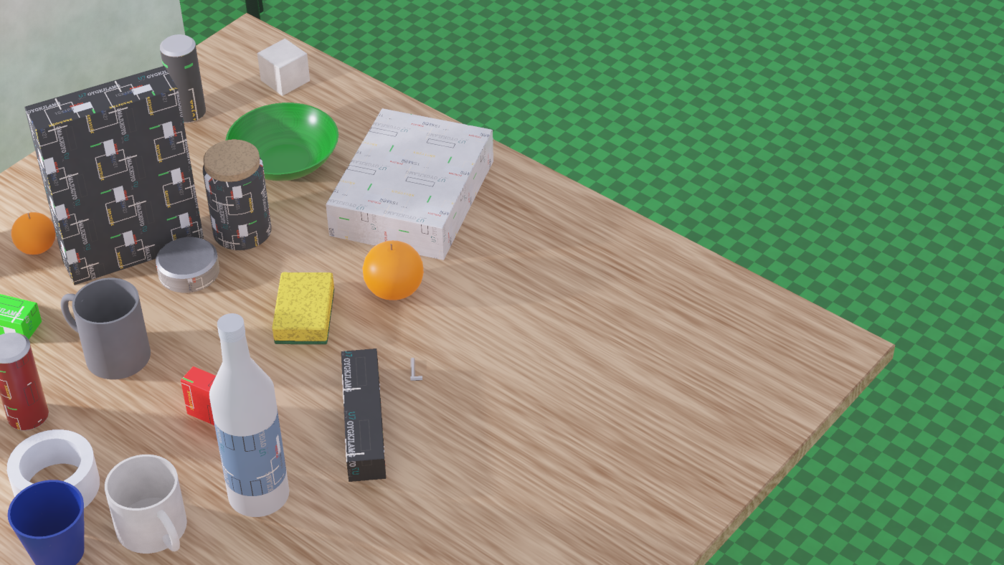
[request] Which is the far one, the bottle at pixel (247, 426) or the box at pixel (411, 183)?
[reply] the box
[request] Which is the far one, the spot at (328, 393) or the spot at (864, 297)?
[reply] the spot at (864, 297)
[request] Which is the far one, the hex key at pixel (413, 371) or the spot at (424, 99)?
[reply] the spot at (424, 99)
